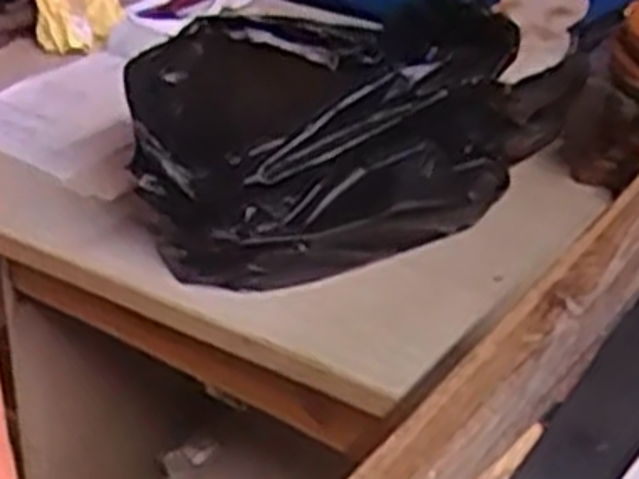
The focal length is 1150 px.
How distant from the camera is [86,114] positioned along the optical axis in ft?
4.368

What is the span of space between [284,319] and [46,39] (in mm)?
627

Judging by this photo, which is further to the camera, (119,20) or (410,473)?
(119,20)

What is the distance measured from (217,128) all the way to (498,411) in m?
0.511

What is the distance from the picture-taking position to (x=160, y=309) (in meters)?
0.970

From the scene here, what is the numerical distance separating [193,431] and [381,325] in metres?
0.574

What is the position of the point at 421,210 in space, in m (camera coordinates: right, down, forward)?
(0.091, -0.026, 1.032)

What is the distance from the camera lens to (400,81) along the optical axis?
0.989 m

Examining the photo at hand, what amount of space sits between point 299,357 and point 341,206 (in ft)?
0.508

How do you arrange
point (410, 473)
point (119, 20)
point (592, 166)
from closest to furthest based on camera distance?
1. point (410, 473)
2. point (592, 166)
3. point (119, 20)

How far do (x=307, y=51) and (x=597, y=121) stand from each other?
35.9 cm

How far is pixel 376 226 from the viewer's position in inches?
39.38

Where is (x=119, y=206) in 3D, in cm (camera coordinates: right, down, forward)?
(-18.8, -3.1, 107.3)

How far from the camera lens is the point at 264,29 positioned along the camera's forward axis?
1.068 metres

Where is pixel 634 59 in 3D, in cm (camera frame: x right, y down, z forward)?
(30.2, -17.3, 112.0)

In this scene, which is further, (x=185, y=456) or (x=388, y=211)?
(x=185, y=456)

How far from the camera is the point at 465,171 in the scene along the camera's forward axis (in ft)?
3.402

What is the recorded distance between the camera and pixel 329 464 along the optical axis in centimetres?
134.6

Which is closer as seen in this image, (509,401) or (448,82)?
(509,401)

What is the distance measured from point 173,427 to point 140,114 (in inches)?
24.39

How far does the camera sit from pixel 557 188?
1.192 m

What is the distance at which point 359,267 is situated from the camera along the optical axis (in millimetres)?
1020

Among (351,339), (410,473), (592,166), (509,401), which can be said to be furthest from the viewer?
(592,166)
